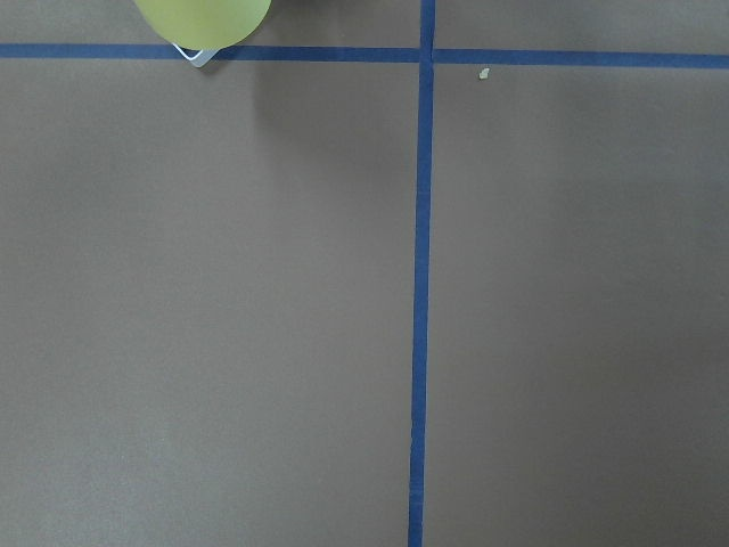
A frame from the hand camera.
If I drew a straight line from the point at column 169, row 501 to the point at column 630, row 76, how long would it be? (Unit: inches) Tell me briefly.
~17.1in
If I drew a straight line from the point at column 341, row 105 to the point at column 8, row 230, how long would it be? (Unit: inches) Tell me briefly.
~9.7in
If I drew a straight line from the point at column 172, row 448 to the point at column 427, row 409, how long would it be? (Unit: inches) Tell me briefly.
~7.1in
